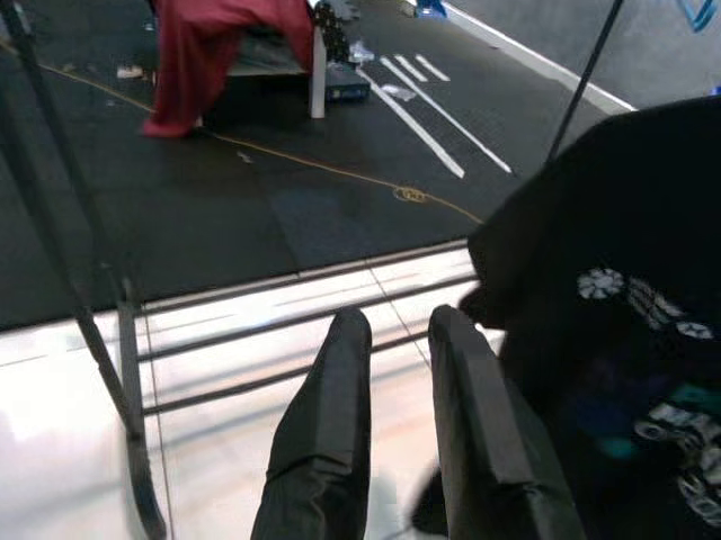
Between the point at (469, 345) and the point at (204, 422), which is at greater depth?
Looks like the point at (204, 422).
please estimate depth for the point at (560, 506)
Estimated at 0.063 m.
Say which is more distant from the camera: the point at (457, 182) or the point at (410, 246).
The point at (457, 182) is further away.
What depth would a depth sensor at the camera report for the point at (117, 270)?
Depth: 0.822 m.
